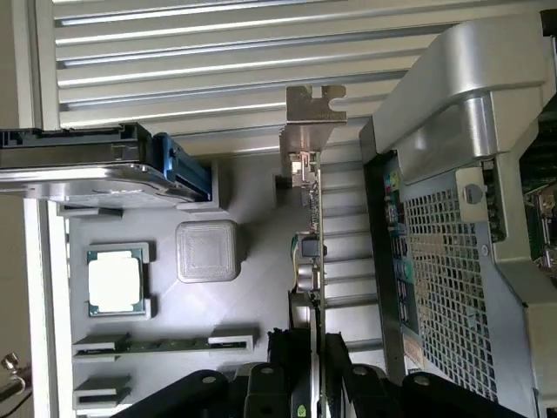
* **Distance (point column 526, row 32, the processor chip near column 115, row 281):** 307mm
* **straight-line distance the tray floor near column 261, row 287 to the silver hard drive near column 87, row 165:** 182mm
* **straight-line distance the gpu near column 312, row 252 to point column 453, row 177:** 87mm
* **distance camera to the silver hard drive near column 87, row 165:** 153mm
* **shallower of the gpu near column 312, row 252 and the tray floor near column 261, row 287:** The gpu
